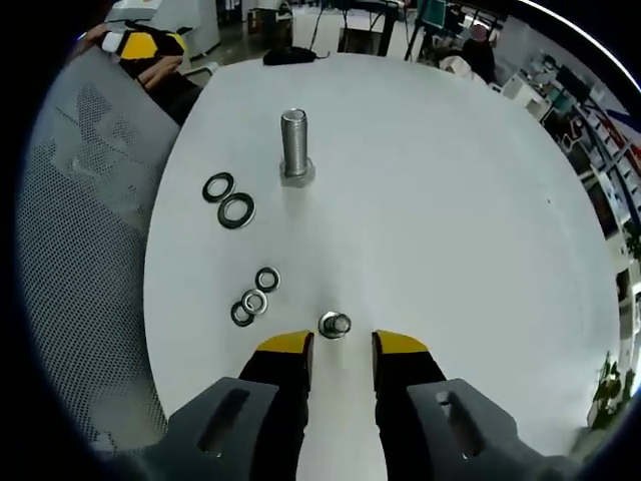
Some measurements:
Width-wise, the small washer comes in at 2.4 cm.
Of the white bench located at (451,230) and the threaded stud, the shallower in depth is the threaded stud.
